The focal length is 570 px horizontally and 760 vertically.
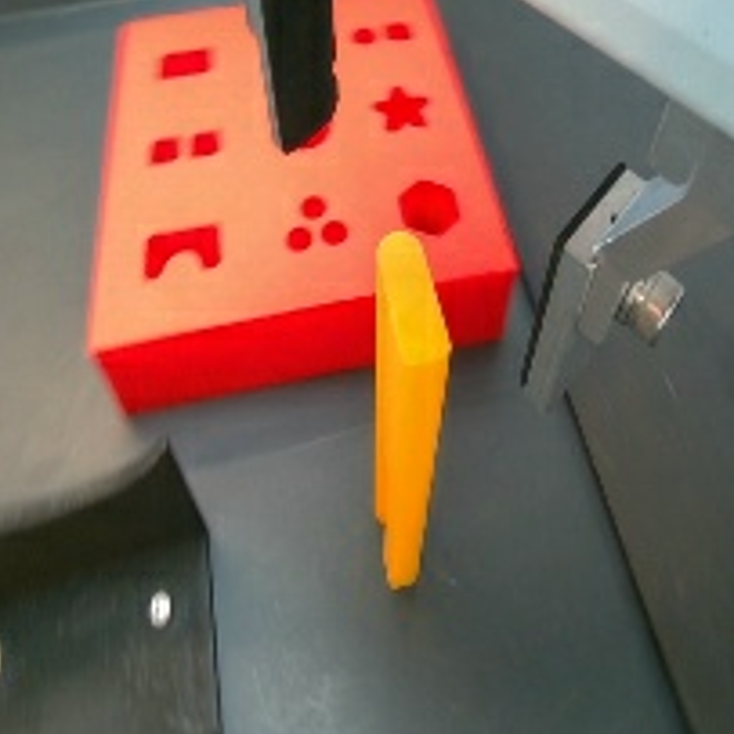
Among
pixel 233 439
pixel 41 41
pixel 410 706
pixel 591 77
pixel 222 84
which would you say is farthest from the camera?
pixel 41 41

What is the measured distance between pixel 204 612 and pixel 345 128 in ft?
0.752

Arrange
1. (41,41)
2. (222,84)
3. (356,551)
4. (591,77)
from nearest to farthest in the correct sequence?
(356,551)
(591,77)
(222,84)
(41,41)

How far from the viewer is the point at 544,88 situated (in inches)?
14.65

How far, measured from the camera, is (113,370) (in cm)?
30.1

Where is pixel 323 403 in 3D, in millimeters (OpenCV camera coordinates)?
(-25, 16, 332)

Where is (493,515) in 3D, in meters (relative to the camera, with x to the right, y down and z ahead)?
(0.068, 0.059, 0.301)

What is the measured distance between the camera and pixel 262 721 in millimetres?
262

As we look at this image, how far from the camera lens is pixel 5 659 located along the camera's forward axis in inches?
10.56

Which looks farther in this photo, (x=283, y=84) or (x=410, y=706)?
(x=410, y=706)

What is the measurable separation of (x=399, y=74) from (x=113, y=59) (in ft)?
0.849

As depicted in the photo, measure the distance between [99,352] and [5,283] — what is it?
135mm

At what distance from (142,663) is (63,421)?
124mm

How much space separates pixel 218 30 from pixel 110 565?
0.287 m

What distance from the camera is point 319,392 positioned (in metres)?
0.335

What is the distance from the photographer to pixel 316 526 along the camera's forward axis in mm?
300

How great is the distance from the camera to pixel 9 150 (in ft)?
1.409

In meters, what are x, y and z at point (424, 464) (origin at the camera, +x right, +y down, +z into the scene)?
(0.021, 0.026, 0.202)

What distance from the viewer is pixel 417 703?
0.863 feet

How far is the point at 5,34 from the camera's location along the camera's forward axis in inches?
19.46

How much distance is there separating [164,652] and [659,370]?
0.866 feet

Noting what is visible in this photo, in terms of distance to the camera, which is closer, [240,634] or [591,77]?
[240,634]

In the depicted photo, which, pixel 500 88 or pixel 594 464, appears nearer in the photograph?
pixel 594 464
